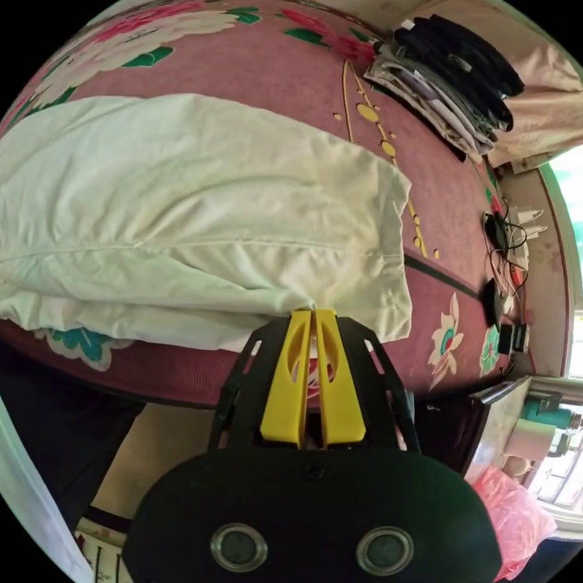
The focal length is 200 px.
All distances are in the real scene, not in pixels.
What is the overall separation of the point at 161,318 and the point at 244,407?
0.185 m

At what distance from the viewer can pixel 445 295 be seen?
15.17 inches

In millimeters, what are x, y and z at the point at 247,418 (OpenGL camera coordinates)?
(-16, -43, -61)

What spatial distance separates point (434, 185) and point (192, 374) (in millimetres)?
652

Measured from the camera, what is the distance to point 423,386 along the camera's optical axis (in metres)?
0.359

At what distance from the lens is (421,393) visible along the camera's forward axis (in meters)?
0.359

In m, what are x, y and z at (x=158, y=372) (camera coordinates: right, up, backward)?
(-0.170, -0.096, -0.216)

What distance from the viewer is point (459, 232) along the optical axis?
430mm

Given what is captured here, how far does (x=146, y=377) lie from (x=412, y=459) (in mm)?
286

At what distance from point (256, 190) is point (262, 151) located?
6.8cm

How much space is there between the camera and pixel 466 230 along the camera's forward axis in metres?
0.449

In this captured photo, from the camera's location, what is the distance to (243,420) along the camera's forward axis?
0.060 m

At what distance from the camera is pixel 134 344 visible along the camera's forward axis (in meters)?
0.208

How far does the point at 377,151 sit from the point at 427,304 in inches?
13.56

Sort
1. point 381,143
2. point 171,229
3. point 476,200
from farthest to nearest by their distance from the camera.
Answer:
point 476,200 > point 381,143 > point 171,229

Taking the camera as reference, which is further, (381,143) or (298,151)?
(381,143)

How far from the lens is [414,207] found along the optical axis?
1.221 feet

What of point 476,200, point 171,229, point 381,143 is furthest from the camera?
point 476,200

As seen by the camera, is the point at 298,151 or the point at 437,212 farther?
the point at 437,212

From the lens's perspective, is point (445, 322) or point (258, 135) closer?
point (258, 135)

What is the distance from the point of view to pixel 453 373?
0.399 metres

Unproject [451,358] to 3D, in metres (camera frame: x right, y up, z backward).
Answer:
(0.400, -0.158, -0.392)

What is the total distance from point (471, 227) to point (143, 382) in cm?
84.9
